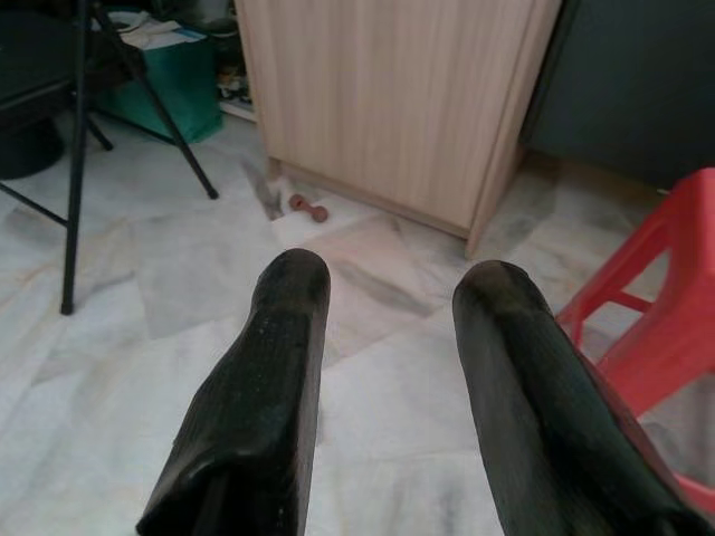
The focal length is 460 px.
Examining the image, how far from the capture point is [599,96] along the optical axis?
80.0cm

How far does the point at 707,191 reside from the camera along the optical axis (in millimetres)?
517

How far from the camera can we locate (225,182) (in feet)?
3.801

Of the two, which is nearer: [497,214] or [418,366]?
[418,366]

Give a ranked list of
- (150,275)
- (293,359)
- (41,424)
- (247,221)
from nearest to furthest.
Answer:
(293,359)
(41,424)
(150,275)
(247,221)

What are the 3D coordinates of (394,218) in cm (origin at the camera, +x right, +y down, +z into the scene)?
(8.5, -13.1, 108.4)

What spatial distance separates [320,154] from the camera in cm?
101.4

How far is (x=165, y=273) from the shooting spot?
0.963 meters

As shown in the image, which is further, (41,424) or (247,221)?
(247,221)

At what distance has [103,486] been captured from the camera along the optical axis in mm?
697

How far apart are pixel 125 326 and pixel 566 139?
0.938 meters

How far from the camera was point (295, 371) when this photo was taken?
0.203 ft

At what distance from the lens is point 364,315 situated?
0.905 m

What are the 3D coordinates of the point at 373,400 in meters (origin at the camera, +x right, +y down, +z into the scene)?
(0.025, 0.222, 0.791)

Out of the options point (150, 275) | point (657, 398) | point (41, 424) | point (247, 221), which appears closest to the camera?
point (657, 398)

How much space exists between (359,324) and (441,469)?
0.996 feet

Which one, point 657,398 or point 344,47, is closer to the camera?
point 657,398

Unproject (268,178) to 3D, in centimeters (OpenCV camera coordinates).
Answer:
(-23.3, -24.5, 116.3)

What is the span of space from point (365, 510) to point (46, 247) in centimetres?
88.8

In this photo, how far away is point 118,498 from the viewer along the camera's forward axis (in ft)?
2.250

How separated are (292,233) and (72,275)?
1.464ft

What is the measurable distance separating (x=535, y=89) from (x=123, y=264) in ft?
3.008
